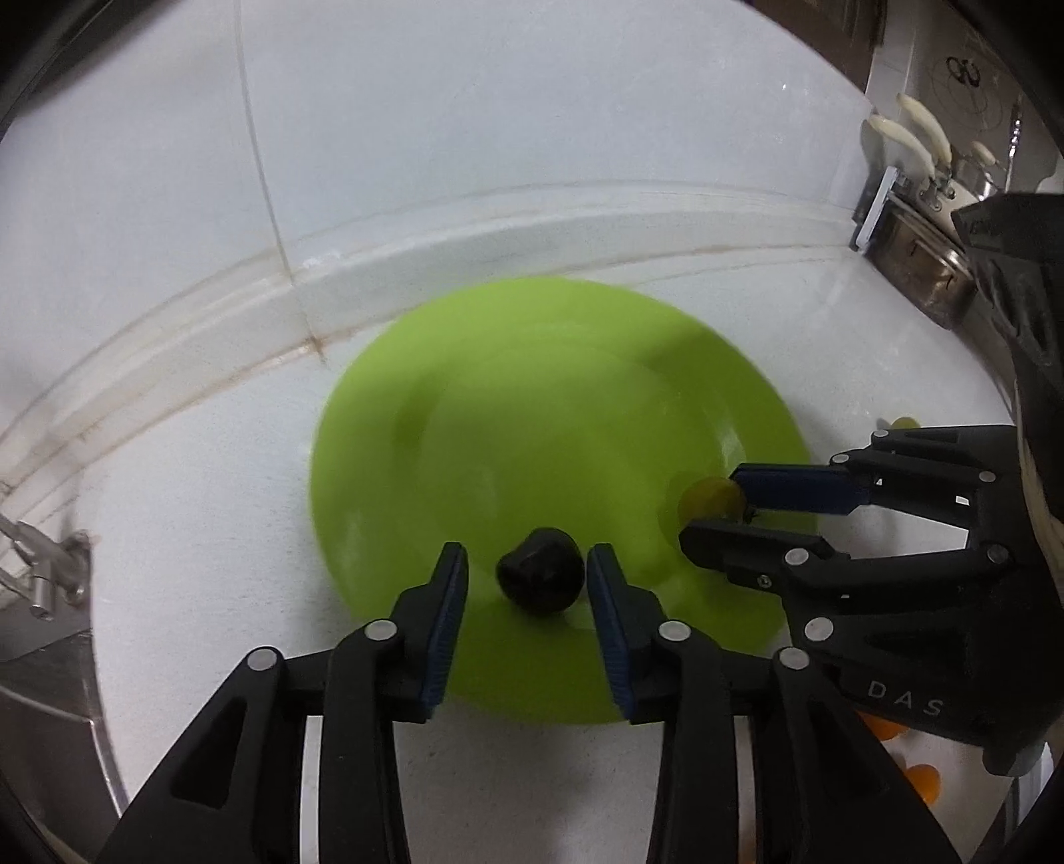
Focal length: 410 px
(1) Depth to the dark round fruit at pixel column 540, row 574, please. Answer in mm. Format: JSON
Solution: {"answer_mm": 116}
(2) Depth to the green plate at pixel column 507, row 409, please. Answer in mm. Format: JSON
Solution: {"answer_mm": 184}
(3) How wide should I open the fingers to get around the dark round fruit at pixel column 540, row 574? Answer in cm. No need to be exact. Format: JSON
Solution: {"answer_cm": 3}
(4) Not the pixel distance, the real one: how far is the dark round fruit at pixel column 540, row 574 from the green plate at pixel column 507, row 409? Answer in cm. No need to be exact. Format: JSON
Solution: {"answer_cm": 9}
